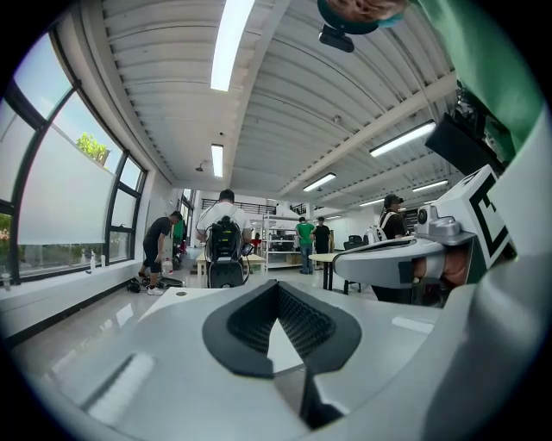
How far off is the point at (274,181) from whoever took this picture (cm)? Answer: 408.7 centimetres
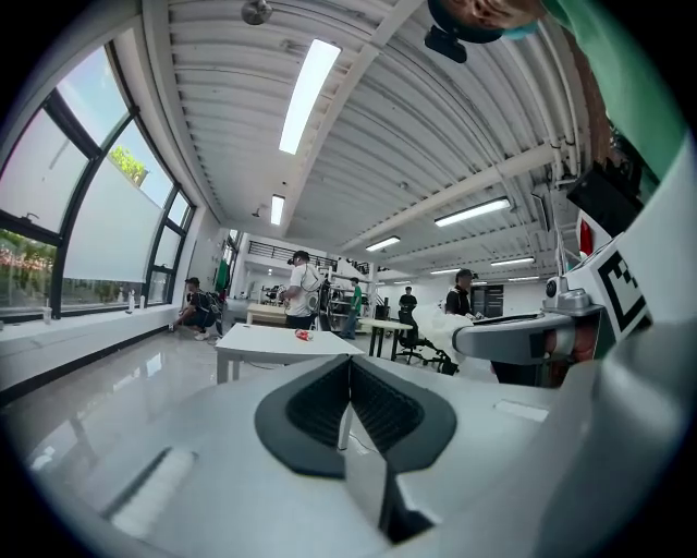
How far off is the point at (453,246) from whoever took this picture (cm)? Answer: 396.4 centimetres
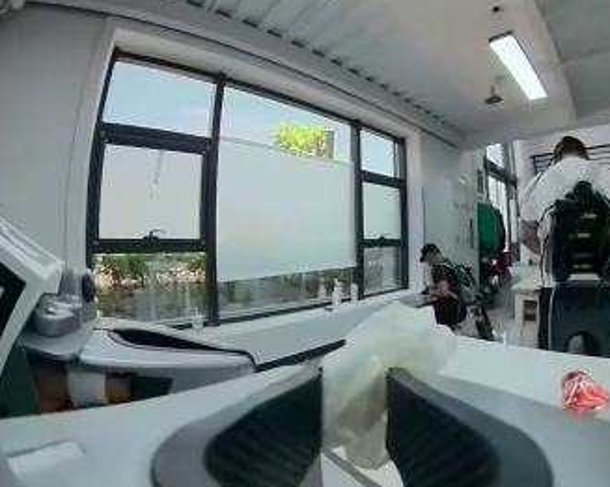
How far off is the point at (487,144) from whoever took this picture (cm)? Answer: 365.7 centimetres
